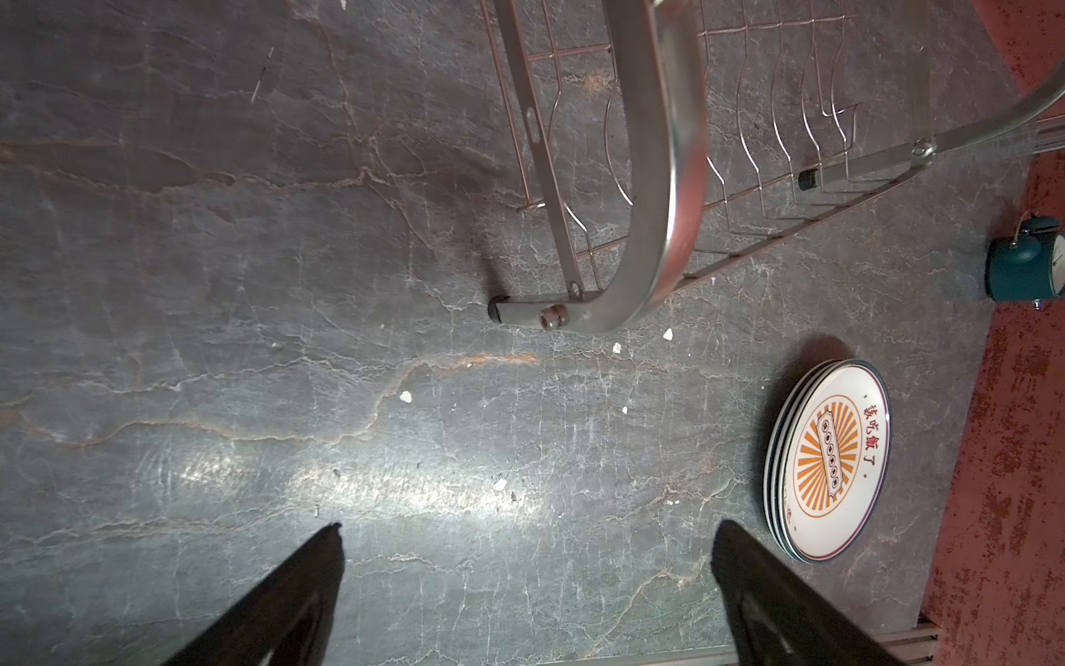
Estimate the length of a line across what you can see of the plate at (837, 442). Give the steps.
True span ≈ 17.8 cm
Edges: (815, 561), (852, 360)
Span in the image = √((852 - 815)² + (561 - 360)²) = 204 px
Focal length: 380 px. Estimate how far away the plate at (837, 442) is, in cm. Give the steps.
Distance = focal length · true span / span in the image = 380 · 17.8 / 204 = 33.2 cm
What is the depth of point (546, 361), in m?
0.239
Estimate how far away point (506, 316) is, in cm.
21.4
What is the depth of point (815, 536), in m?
0.358
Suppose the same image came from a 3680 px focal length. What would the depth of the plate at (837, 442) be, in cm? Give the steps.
Distance = focal length · true span / span in the image = 3680 · 17.8 / 204 = 321.1 cm
